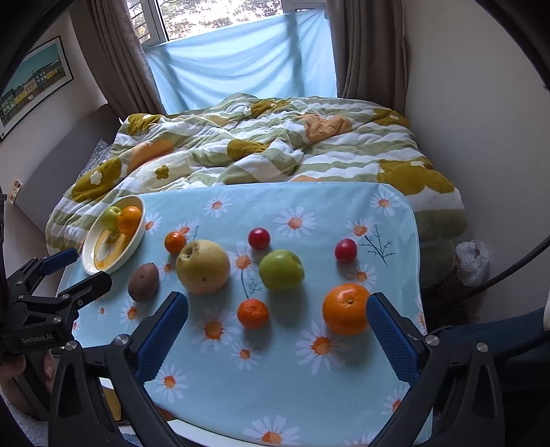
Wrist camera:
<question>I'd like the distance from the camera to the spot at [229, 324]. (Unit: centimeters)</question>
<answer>approx. 24.5 cm</answer>
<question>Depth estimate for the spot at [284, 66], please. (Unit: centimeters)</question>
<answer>approx. 108.9 cm</answer>
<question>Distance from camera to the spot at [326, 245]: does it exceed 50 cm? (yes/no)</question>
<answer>no</answer>
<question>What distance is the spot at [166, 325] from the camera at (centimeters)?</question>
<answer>approx. 8.3 cm</answer>
